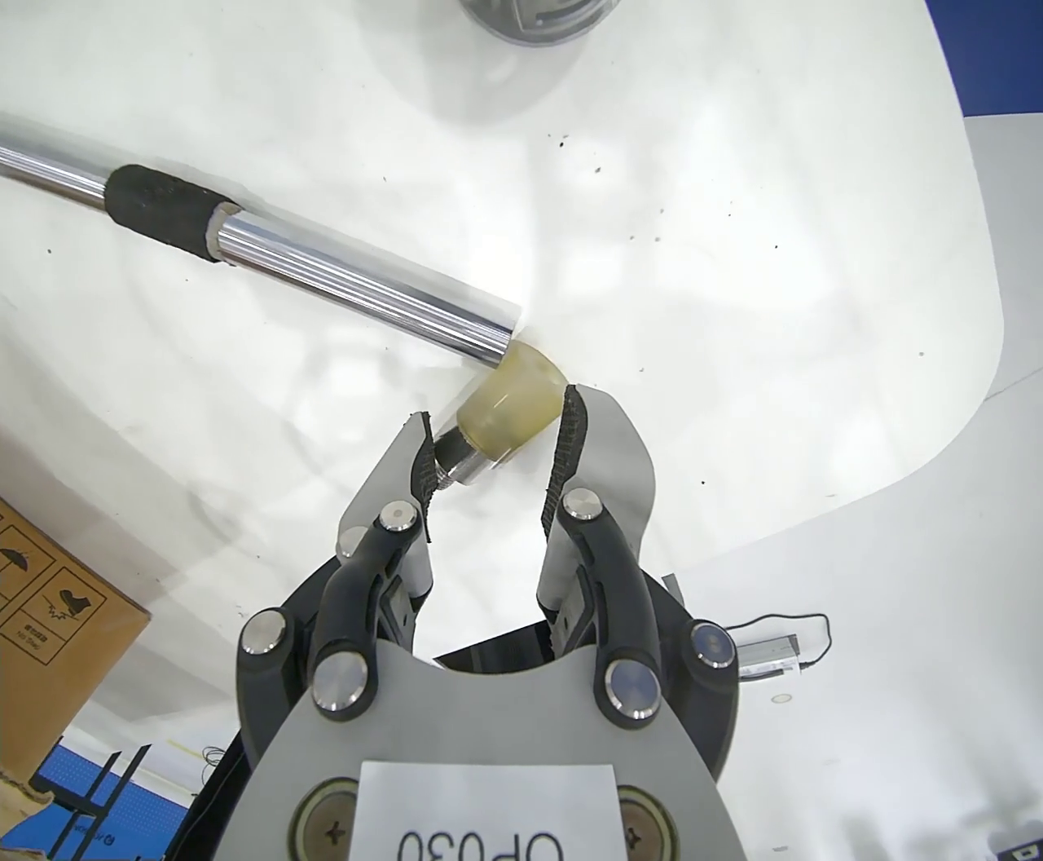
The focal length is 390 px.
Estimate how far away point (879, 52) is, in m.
0.080
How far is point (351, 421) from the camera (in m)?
0.153
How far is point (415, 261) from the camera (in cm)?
11.9
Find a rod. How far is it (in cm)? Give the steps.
Location: (418, 300)
Endpoints: (242, 267), (262, 214)
Apparent size = √((262 − 242)² + (267 − 214)²) = 57 px
True size ≈ 1.7 cm
Depth = focal length × true size / apparent size = 390 × 1.7 / 57 = 11.6 cm
